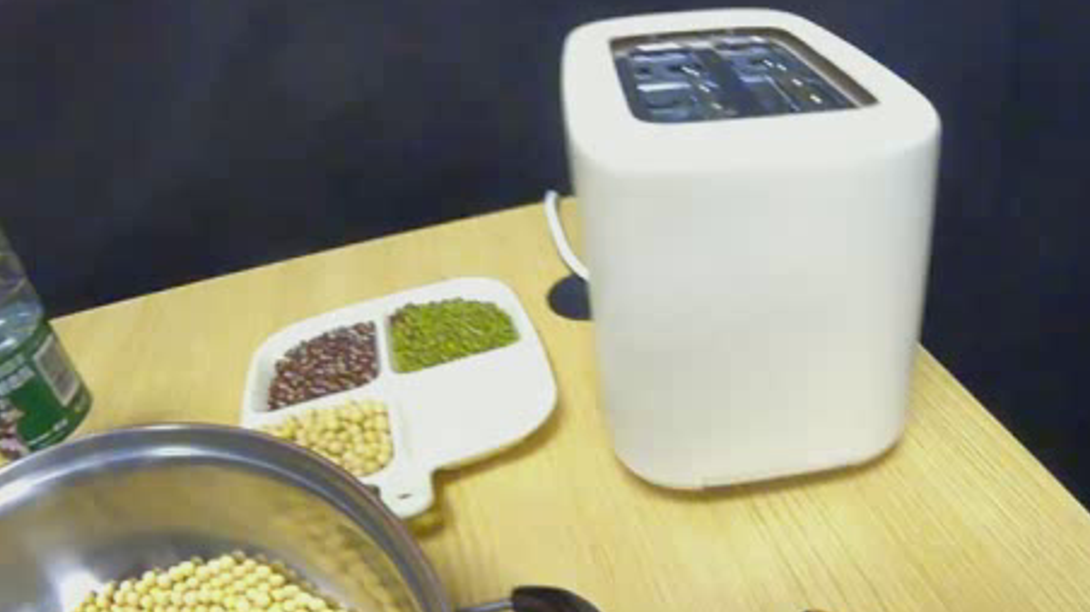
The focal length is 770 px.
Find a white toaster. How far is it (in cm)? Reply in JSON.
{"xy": [756, 145], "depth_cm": 22.9}
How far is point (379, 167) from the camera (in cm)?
60.5
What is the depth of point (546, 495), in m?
0.315
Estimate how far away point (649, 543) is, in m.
0.286
